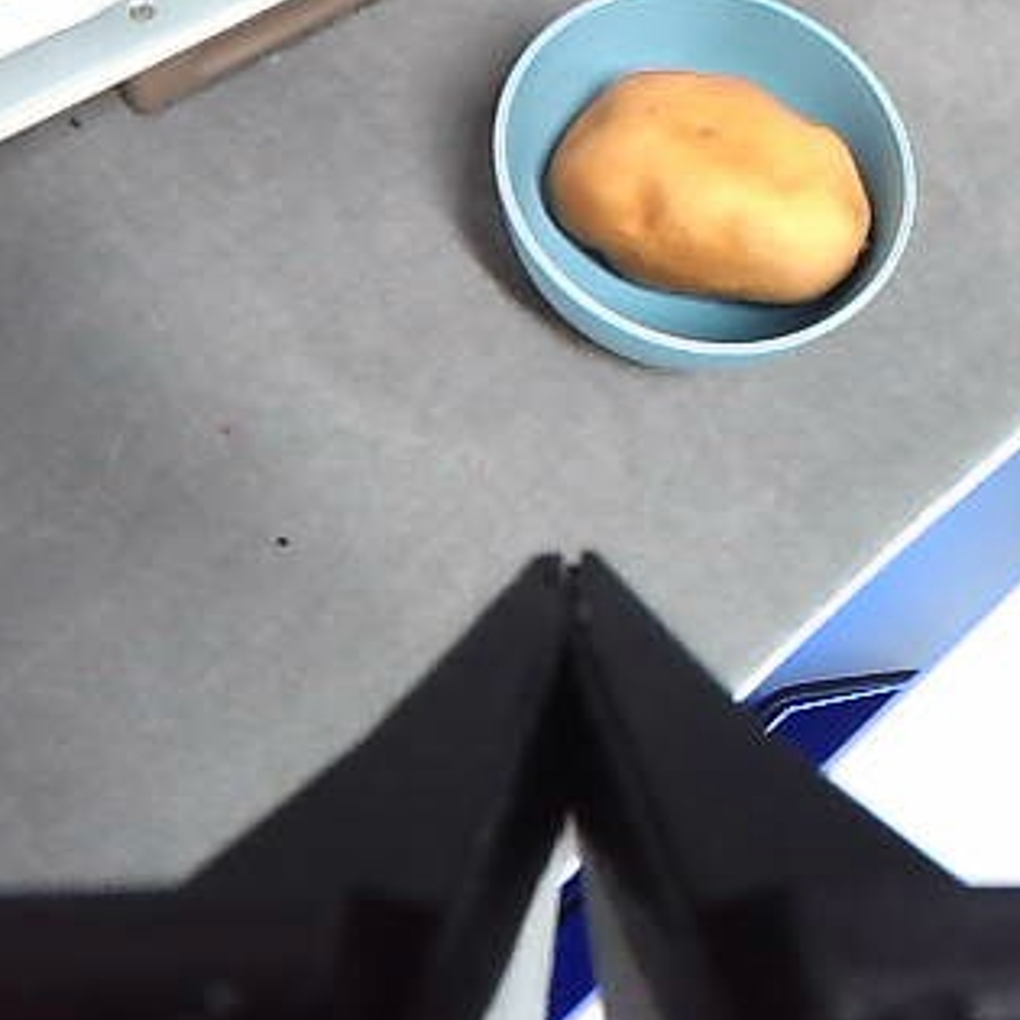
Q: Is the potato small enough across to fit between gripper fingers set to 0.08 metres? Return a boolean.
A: True
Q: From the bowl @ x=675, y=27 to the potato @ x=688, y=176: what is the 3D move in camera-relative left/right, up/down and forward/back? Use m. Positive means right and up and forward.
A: [0.001, -0.049, -0.038]
